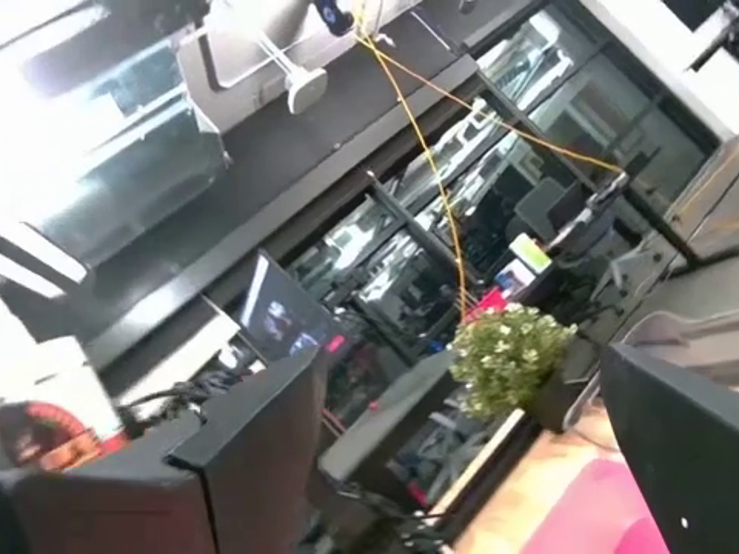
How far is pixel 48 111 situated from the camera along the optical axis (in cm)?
235.2

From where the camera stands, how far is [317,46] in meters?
3.602

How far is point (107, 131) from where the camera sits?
2.635 m

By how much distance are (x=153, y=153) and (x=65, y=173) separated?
0.456 metres

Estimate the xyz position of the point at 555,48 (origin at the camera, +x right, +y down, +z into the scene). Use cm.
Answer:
(172.6, -212.7, 446.6)

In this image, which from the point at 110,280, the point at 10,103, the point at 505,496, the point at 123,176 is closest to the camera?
the point at 505,496

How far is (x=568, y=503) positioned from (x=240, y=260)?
325.4 cm

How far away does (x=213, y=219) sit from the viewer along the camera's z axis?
3512 millimetres

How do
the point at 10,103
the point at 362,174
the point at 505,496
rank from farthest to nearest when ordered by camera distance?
the point at 362,174 > the point at 10,103 > the point at 505,496

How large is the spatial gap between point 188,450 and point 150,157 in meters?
3.202

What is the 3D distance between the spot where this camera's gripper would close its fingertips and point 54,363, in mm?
230

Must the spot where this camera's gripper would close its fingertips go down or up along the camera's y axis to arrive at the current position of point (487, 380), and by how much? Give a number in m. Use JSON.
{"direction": "down", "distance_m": 0.132}

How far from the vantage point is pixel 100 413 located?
0.867 ft

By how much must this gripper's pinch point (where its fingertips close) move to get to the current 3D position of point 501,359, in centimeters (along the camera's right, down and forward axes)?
(16.5, 9.9, 58.7)

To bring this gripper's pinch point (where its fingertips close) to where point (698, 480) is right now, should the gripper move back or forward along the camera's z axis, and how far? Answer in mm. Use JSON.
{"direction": "back", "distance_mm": 37}

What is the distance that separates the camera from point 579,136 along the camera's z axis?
4319 mm

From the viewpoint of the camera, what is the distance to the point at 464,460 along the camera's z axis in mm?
3238

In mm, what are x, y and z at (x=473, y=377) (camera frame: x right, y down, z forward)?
(155, 149, 727)

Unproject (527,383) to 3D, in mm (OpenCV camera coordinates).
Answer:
(227, 153, 695)

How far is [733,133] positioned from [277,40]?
4228 mm

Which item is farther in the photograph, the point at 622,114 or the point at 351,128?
the point at 622,114

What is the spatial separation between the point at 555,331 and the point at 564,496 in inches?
11.92

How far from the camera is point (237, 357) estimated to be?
340.6 cm

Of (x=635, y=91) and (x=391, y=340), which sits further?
(x=635, y=91)

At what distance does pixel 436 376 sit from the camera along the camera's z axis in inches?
47.99

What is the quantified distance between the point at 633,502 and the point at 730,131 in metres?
5.314

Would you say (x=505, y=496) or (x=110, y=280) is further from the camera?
(x=110, y=280)
